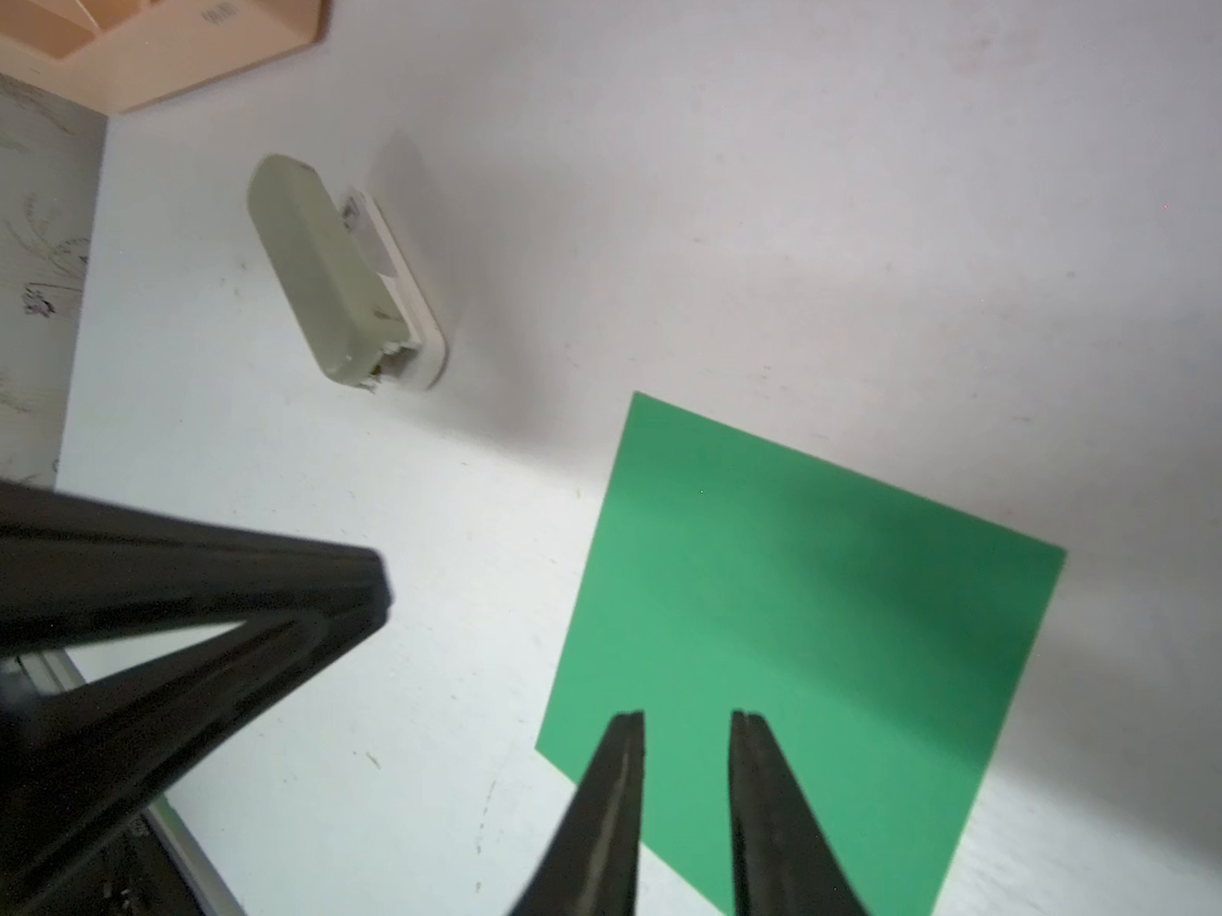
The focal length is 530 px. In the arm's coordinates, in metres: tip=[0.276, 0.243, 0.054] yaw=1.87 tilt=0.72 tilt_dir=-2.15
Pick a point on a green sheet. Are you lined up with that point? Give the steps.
Green sheet: pixel (788, 591)
Spot straight below the gripper: (773, 661)
Error right in the picture ≈ 0.005 m
Error up in the picture ≈ 0.018 m
Picture right, in the arm's axes = (cos(yaw), sin(yaw)) = (cos(1.87), sin(1.87)) = (-0.295, 0.956)
Picture up, in the arm's axes = (-sin(yaw), cos(yaw)) = (-0.956, -0.295)
Move = error right × picture right + error up × picture up = 0.005 × (-0.295, 0.956) + 0.018 × (-0.956, -0.295) = (-0.019, -0.001) m
New position = tip + move = (0.276, 0.243) + (-0.019, -0.001) = (0.257, 0.242) m
Length of the move = √((-0.019)² + (-0.001)²) = 0.019 m
Lined up (within 0.02 m)? 0.019 < 0.02, so yes
